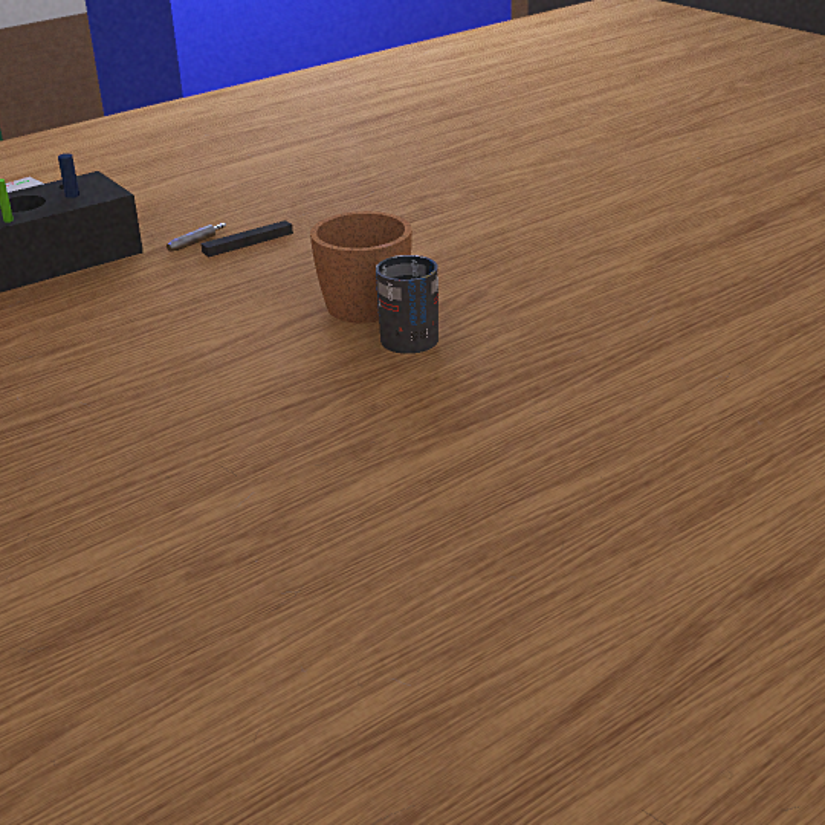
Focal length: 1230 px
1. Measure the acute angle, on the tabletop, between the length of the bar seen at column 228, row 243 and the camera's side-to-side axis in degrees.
Approx. 34°.
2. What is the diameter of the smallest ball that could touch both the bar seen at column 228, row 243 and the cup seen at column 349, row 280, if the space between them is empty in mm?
Approx. 112 millimetres.
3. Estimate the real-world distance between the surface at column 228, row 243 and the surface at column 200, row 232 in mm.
Approx. 31 millimetres.
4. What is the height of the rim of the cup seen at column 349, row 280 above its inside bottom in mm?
Approx. 53 millimetres.
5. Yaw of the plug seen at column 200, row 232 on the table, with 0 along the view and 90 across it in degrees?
Approx. 43°.
